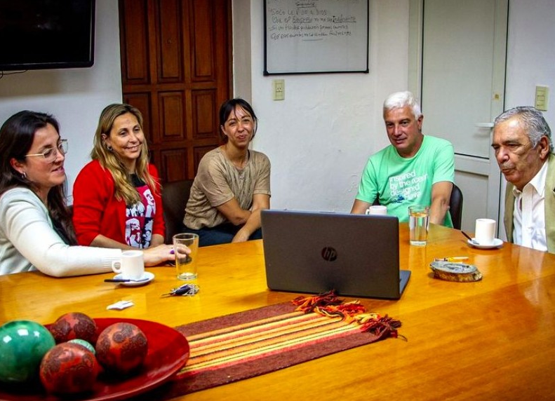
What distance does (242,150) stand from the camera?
3498 mm

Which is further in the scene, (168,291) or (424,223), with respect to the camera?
(424,223)

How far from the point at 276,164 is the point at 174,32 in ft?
3.42

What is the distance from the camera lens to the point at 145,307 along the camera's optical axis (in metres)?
1.88

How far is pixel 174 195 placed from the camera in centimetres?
342

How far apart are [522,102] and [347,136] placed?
1.23m

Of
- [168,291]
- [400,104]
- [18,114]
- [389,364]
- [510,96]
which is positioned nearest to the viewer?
[389,364]

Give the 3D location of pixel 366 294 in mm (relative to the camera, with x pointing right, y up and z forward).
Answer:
(244, -258, 1927)

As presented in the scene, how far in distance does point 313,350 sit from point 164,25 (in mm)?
3063

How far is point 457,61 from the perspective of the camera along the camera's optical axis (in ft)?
14.5

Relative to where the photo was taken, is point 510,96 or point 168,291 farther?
point 510,96

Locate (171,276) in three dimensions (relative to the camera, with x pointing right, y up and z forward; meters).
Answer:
(-0.32, -0.23, 2.16)

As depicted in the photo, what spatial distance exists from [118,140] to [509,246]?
1594mm

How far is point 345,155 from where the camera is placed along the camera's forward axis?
4836 mm

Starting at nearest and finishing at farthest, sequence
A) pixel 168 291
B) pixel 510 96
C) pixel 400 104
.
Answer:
pixel 168 291 → pixel 400 104 → pixel 510 96

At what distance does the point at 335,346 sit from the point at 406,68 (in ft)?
11.5

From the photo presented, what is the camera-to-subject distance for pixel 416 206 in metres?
2.41

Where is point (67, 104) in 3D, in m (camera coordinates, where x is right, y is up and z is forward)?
(-1.14, 0.52, 3.83)

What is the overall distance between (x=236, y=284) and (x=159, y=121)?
2414mm

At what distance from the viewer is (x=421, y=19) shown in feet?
15.3

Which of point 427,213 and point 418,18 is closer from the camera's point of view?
point 427,213

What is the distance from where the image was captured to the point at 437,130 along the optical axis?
4652mm

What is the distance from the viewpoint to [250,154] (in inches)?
141
